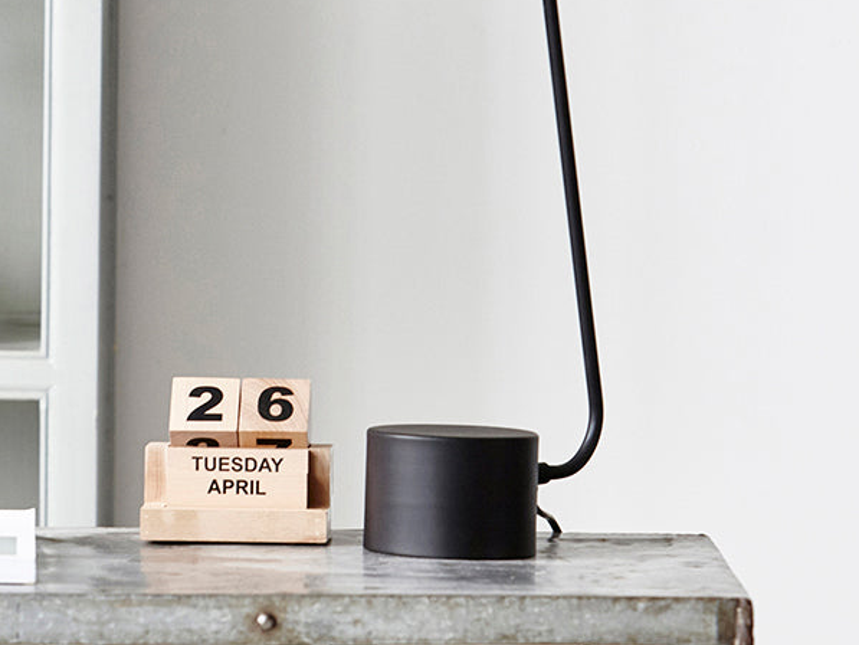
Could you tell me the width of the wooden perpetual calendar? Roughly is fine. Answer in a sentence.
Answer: It measures about 0.1 m.
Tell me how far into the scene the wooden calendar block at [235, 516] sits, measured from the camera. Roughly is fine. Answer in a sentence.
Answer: I'd estimate 1.4 m.
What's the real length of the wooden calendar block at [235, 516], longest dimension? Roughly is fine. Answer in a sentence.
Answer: It's about 0.1 m long.
